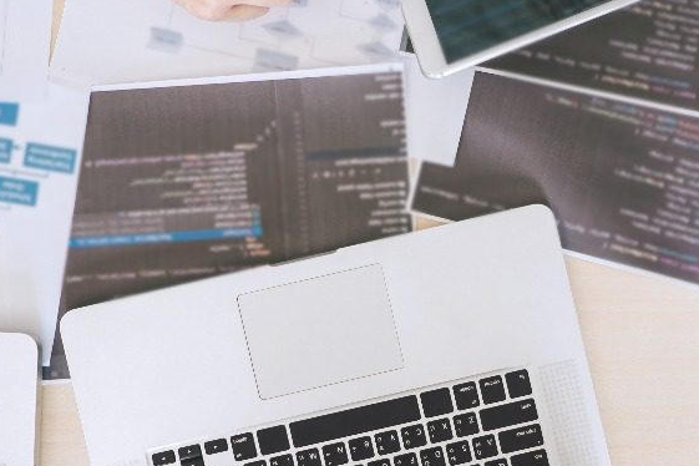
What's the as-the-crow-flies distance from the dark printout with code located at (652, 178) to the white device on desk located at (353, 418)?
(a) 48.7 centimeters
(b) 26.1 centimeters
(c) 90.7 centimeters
b
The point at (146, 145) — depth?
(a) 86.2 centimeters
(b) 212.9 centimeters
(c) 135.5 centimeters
a
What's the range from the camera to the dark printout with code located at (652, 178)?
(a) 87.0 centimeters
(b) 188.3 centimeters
a
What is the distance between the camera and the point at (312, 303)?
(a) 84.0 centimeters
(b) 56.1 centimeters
a
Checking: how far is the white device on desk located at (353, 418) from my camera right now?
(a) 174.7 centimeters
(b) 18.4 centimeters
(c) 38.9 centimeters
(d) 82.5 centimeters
d
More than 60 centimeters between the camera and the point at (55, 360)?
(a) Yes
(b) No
a
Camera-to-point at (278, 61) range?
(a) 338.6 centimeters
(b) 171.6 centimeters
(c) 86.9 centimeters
c
